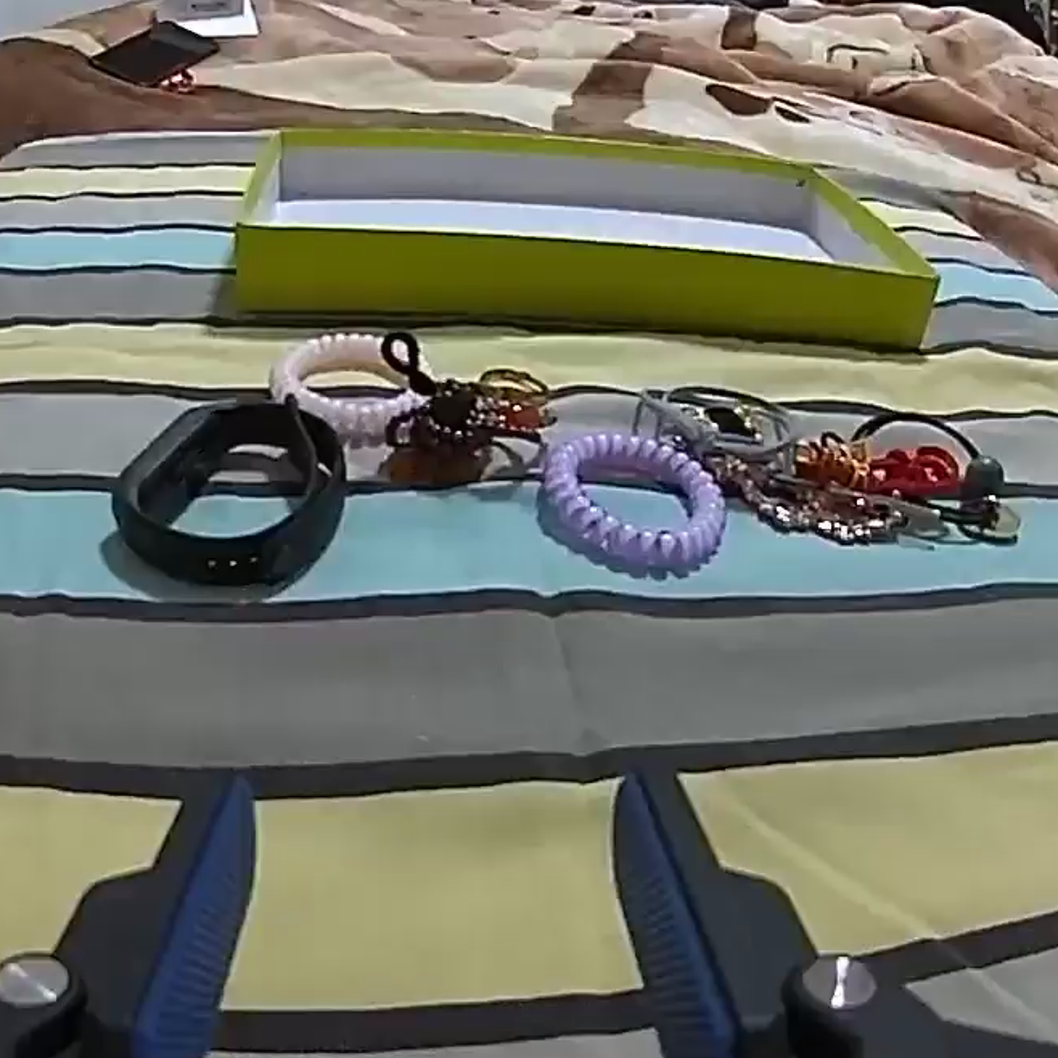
Q1. How should the phone at (151, 52) be displaced, using the camera's left/right, up/down and forward/back directions, so that it sits where the black wristband at (169, 473) is?
(A) right: 23 centimeters, then down: 50 centimeters, then back: 68 centimeters
(B) right: 23 centimeters, then up: 50 centimeters, then back: 68 centimeters
(C) left: 23 centimeters, then down: 50 centimeters, then back: 68 centimeters
(D) left: 23 centimeters, then up: 50 centimeters, then back: 68 centimeters
A1. A

Q2. Is the 9 centimeters finger gap wide enough to fit the black wristband?
(A) Yes
(B) No
A2. A

